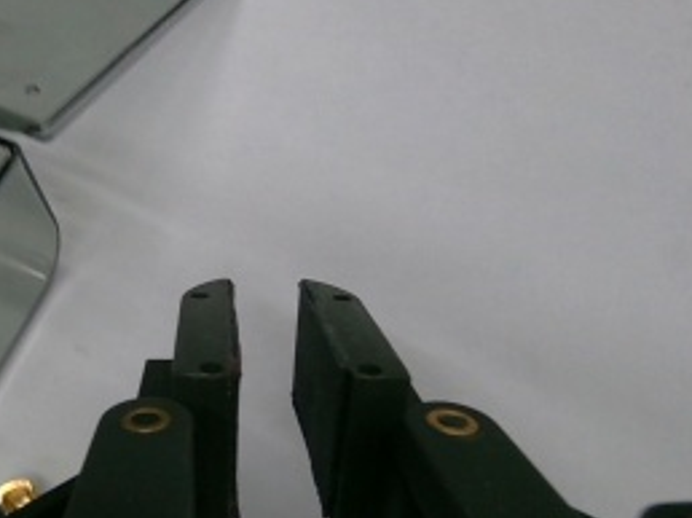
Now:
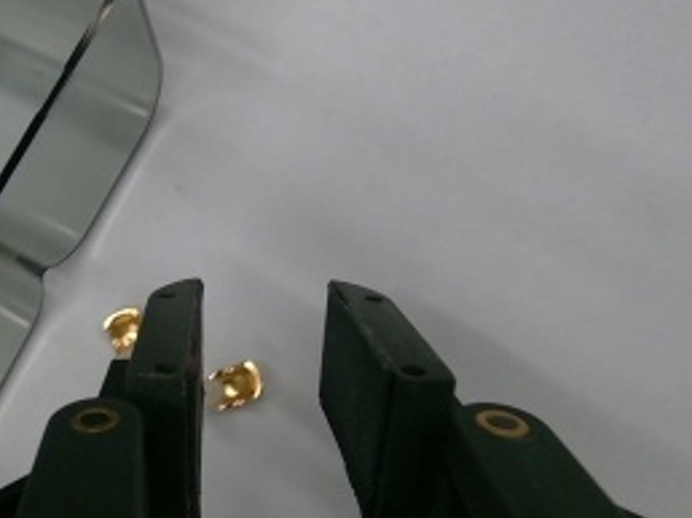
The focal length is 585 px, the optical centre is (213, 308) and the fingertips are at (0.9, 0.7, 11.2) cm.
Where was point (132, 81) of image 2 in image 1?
[31, 241]
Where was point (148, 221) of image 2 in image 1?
[46, 383]
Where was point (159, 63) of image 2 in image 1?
[55, 224]
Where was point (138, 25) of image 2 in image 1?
[29, 191]
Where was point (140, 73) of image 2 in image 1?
[38, 233]
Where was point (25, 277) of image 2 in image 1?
out of view
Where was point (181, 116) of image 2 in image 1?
[81, 275]
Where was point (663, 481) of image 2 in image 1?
out of view
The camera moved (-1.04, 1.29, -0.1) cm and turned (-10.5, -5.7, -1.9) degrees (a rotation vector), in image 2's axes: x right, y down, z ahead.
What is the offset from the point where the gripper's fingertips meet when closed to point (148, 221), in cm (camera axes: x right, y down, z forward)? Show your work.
Same point in image 1: (46, 383)
Lens distortion: small
Without the rotation = (46, 383) rotated by (10.5, 5.7, 1.9) degrees = (108, 270)
Disparity in y = 270 − 221 = 49 px
Pixels from centre = 270 − 308 = -38 px
Depth = (focal length × move down − pixels from centre × move ahead) / disparity = (585 × 1.29 − (-38) × (-0.1)) / 49 = (754.65 − 3.8) / 49 = 750.85 / 49 = 15.3 cm
Right of the camera = (x − centre x) × depth / focal length = (148 − 213) × 15.3 / 585 = -1.7 cm
Down from the camera = (y − centre y) × depth / focal length = (221 − 308) × 15.3 / 585 = -2.3 cm
Offset = (right, down, depth) − fingertips = (-1.7, -2.3, 15.3) − (0.9, 0.7, 11.2) = (-2.6, -3.0, 4.1) cm
Would the fingertips close on that exact spot? no
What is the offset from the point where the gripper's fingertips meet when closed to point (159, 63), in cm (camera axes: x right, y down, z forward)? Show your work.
Same point in image 1: (55, 224)
Lens distortion: small
Without the rotation = (55, 224) rotated by (10.5, 5.7, 1.9) degrees = (115, 109)
Disparity in y = 109 − 63 = 46 px
Pixels from centre = 109 − 308 = -199 px
Depth = (focal length × move down − pixels from centre × move ahead) / disparity = (585 × 1.29 − (-199) × (-0.1)) / 46 = (754.65 − 19.9) / 46 = 734.75 / 46 = 16.0 cm
Right of the camera = (x − centre x) × depth / focal length = (159 − 213) × 16.0 / 585 = -1.5 cm
Down from the camera = (y − centre y) × depth / focal length = (63 − 308) × 16.0 / 585 = -6.7 cm
Offset = (right, down, depth) − fingertips = (-1.5, -6.7, 16.0) − (0.9, 0.7, 11.2) = (-2.4, -7.4, 4.8) cm
Would the fingertips close on that exact spot? no
